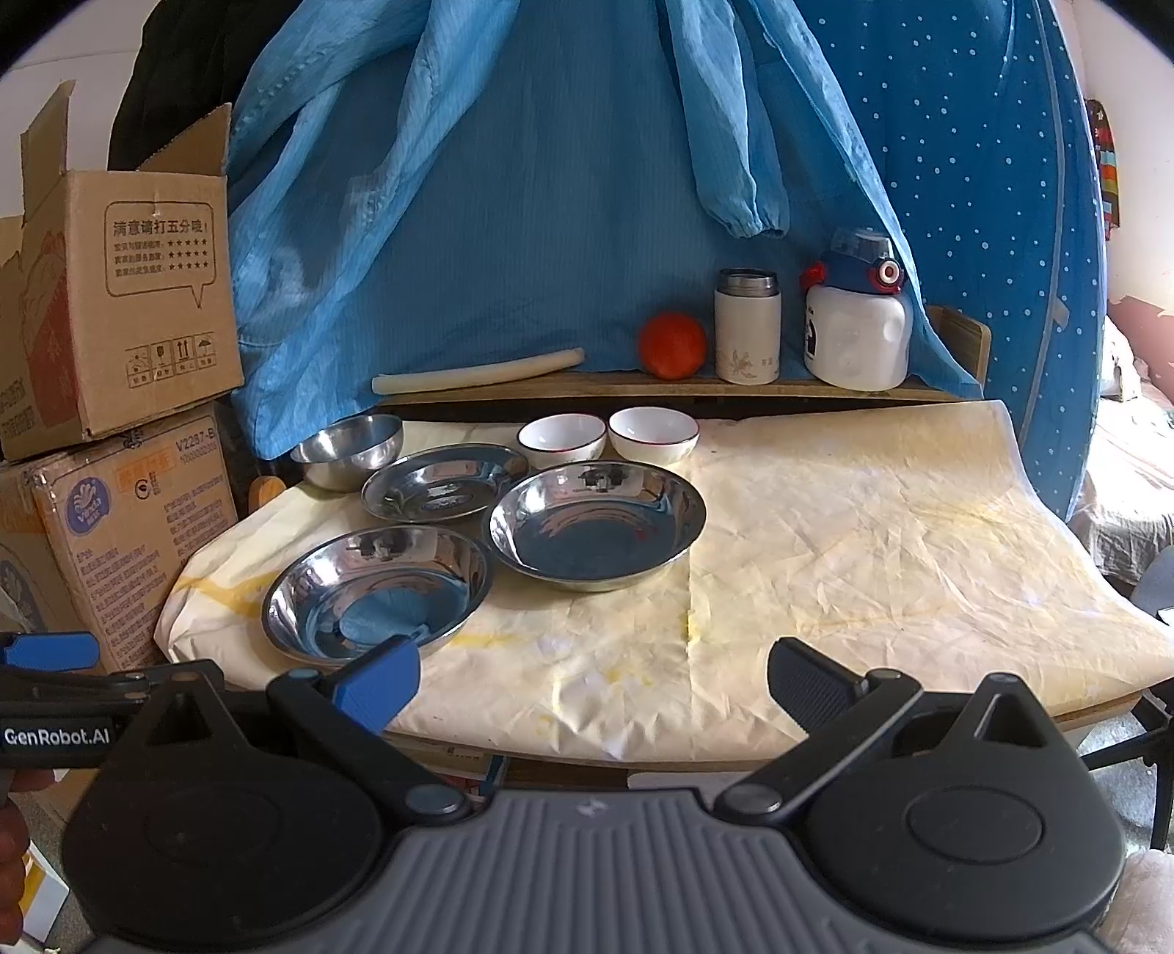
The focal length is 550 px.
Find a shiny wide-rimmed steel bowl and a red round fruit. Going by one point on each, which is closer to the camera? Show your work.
Shiny wide-rimmed steel bowl: pixel (593, 525), depth ≈ 42.9 cm
Red round fruit: pixel (670, 346), depth ≈ 51.7 cm
Comparison: 42.9 < 51.7
Closer: shiny wide-rimmed steel bowl
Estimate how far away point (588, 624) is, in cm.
34.0
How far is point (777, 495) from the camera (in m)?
0.454
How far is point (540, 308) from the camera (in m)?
0.572
